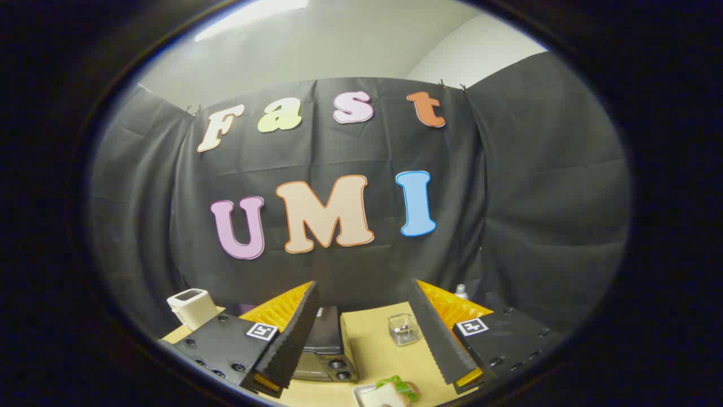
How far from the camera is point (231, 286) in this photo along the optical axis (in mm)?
640

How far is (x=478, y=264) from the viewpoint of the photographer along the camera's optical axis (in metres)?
0.838

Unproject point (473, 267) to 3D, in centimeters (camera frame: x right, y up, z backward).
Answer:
(58.1, -35.1, -83.6)

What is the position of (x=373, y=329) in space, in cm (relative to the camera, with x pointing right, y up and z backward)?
(2.8, -49.3, -54.3)

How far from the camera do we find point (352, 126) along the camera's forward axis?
0.777 metres

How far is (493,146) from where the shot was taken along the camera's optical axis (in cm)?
73.9

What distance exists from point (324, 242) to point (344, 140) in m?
0.508

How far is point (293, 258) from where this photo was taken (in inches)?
27.34

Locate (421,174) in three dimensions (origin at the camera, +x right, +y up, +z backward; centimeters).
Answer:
(25.1, 18.9, -79.3)

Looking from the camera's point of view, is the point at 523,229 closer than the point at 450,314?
No

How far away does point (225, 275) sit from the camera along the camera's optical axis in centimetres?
64.0

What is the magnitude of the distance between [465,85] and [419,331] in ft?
5.084

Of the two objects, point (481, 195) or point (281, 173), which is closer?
point (281, 173)

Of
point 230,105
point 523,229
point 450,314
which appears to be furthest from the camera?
point 230,105

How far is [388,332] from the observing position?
51.4 cm

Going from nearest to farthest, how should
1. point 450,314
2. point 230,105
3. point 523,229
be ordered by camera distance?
point 450,314 < point 523,229 < point 230,105

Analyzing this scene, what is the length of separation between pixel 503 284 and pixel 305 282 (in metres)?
0.943

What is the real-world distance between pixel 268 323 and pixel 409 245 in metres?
0.746

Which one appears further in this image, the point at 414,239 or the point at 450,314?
the point at 414,239

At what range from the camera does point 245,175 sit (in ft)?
2.245

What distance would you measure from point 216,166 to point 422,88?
1.271m

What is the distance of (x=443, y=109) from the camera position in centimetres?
86.5

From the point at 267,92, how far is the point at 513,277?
5.580ft
